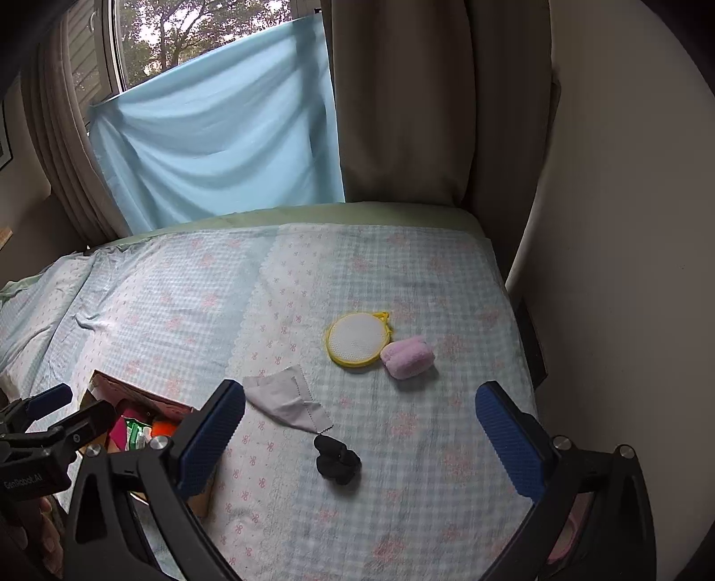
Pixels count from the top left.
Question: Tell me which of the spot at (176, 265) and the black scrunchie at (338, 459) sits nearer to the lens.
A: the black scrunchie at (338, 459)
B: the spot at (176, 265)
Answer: A: the black scrunchie at (338, 459)

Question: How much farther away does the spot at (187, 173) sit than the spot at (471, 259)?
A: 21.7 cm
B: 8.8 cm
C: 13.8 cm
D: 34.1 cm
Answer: D: 34.1 cm

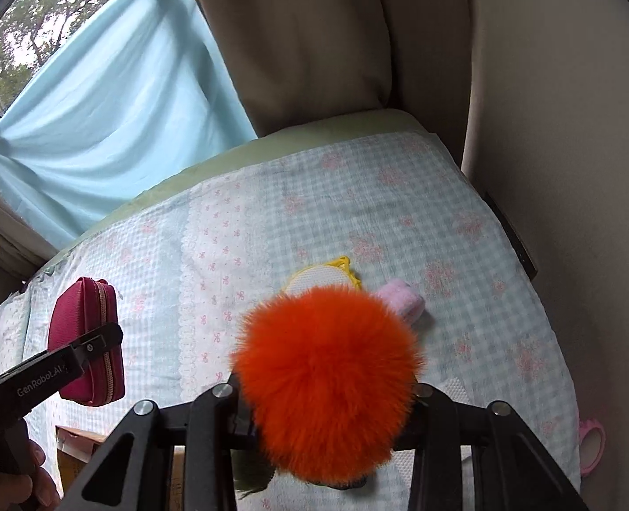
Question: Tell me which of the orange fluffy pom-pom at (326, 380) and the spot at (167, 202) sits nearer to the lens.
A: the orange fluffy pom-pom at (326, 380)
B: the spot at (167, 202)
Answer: A: the orange fluffy pom-pom at (326, 380)

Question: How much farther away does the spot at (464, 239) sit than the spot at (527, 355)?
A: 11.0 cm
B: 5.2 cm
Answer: A: 11.0 cm

